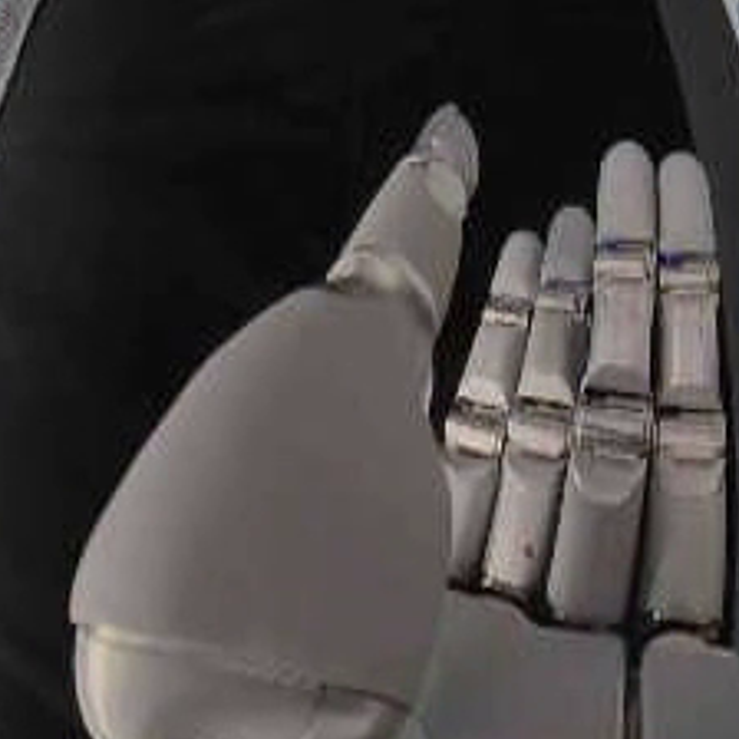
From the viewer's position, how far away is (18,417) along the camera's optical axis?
0.826 meters

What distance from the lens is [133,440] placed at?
732mm

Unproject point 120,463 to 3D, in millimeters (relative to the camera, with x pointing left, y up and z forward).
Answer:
(435, -136, 725)

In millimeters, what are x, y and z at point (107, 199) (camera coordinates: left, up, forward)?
(586, 293, 886)

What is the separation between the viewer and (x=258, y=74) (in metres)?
0.842

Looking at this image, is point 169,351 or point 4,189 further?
point 4,189

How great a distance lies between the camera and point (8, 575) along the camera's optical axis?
0.749m

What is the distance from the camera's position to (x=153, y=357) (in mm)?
761

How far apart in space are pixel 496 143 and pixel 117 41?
1.099 meters

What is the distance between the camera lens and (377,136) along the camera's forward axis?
719 mm

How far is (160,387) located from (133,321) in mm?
134

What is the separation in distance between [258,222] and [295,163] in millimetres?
106

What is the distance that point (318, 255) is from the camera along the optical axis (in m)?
0.705

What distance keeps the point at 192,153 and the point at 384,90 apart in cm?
40.4

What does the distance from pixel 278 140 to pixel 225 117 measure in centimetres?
15.5

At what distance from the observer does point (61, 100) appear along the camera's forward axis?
105.1 cm

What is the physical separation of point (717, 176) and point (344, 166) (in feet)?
1.930

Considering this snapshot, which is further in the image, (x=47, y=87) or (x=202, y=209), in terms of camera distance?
(x=47, y=87)

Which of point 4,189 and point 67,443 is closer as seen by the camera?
point 67,443

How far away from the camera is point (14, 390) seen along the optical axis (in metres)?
0.846

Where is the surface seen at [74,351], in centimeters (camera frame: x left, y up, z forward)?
(60.3, 2.1, 81.7)
